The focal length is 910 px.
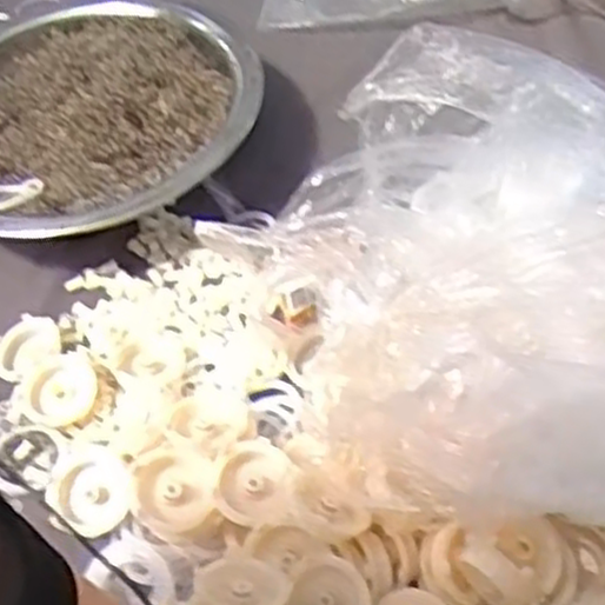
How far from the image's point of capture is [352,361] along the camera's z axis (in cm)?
58.8

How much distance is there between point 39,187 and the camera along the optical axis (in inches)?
30.52

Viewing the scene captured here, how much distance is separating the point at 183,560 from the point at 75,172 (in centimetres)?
35.4

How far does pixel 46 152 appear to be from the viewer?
81.8 centimetres

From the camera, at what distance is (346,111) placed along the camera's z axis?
75.8 centimetres

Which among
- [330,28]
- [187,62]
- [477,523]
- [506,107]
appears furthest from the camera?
[330,28]

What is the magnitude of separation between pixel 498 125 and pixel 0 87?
0.466m

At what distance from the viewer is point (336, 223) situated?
634 millimetres

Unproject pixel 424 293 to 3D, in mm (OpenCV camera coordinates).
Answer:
(78, -6, 583)

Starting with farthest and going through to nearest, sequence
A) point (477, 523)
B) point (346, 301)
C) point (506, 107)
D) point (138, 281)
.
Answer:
point (138, 281)
point (506, 107)
point (346, 301)
point (477, 523)

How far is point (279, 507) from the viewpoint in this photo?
559 mm

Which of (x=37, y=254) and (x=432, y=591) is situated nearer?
(x=432, y=591)

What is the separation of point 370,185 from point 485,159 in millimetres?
96

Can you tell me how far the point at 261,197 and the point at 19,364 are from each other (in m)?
0.244

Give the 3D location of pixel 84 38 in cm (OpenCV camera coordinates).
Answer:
(-20.1, -24.3, 86.5)

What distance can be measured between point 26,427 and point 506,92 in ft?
1.417

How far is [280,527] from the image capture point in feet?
1.821

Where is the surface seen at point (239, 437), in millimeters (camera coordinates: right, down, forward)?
(-41, 87, 588)

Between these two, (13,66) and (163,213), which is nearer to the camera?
(163,213)

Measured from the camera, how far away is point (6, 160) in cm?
82.3

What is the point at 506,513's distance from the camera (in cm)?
51.3

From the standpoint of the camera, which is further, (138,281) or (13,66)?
(13,66)

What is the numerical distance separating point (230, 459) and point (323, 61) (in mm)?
513
